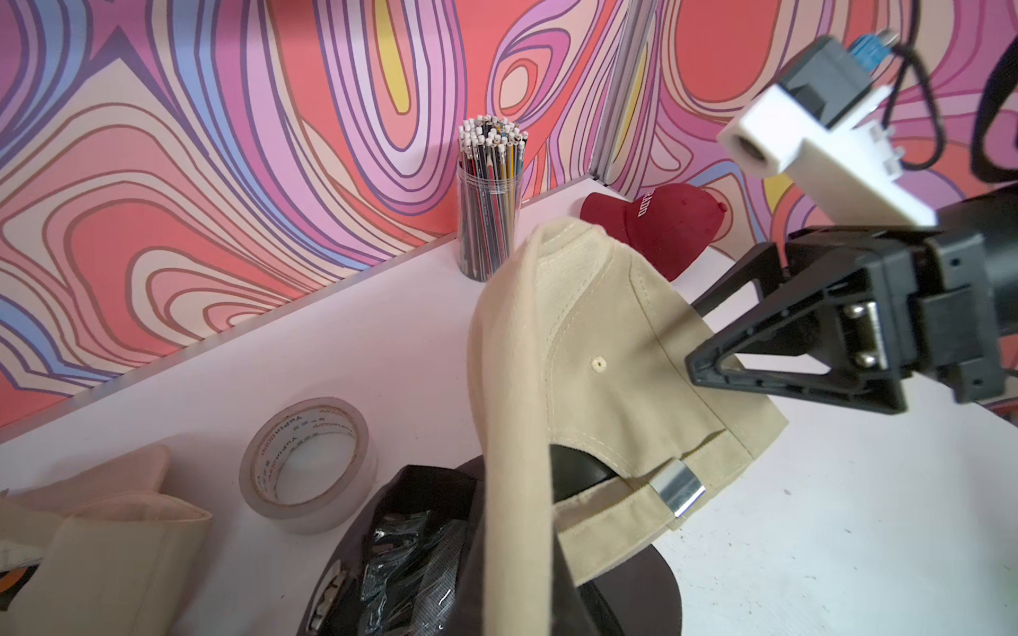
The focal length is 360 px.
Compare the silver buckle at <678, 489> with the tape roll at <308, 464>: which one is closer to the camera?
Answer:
silver buckle
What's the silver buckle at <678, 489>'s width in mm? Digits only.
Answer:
22
